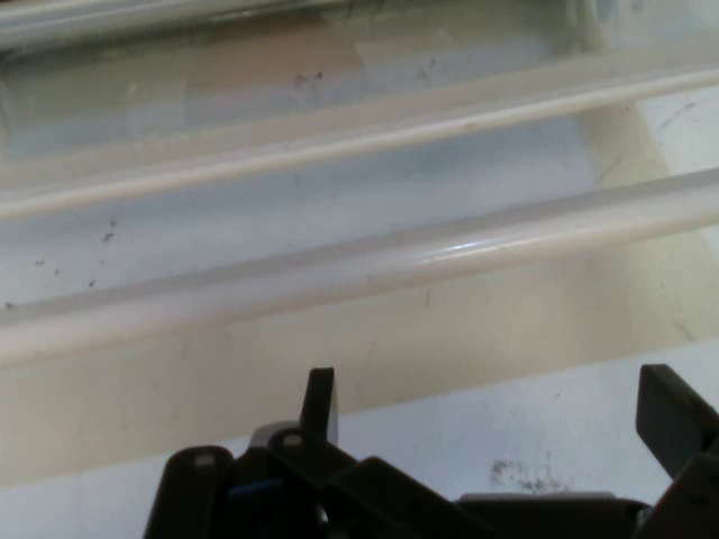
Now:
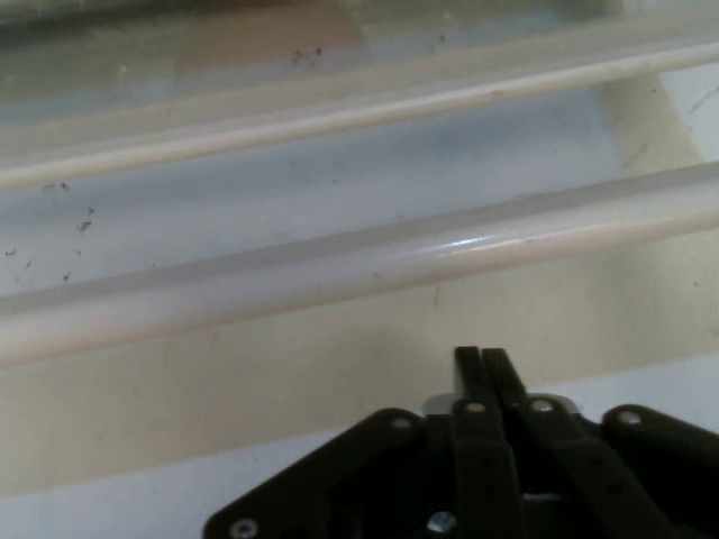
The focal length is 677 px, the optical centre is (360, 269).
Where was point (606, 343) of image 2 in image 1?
[580, 339]
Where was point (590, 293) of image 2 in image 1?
[566, 294]
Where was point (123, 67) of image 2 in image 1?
[139, 91]
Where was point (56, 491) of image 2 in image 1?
[85, 475]
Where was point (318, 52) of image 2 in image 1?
[319, 76]
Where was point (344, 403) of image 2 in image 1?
[343, 395]
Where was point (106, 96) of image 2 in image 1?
[123, 117]
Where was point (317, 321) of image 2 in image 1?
[319, 322]
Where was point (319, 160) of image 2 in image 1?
[320, 175]
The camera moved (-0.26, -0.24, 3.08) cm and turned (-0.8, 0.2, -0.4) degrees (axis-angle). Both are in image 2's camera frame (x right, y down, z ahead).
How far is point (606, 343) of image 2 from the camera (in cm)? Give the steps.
Match in image 1: (580, 339)
Lens distortion: small
Corrected for the turn = (580, 339) rotated by (0.8, -0.2, 0.4) degrees = (577, 331)
Parallax in x = 577 - 606 = -29 px
Pixels from centre = 577 - 360 = 217 px
Depth = (focal length * move right - pixels from centre * move ahead) / parallax = (677 * (-0.26) - 217 * 3.08) / (-29) = (-176.02 - 668.36) / (-29) = -844.38 / (-29) = 29.1 cm
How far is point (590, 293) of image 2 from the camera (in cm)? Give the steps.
Match in image 1: (566, 294)
Lens distortion: small
Corrected for the turn = (566, 294) rotated by (0.8, -0.2, 0.4) degrees = (563, 286)
Parallax in x = 563 - 590 = -27 px
Pixels from centre = 563 - 360 = 203 px
Depth = (focal length * move right - pixels from centre * move ahead) / parallax = (677 * (-0.26) - 203 * 3.08) / (-27) = (-176.02 - 625.24) / (-27) = -801.26 / (-27) = 29.7 cm
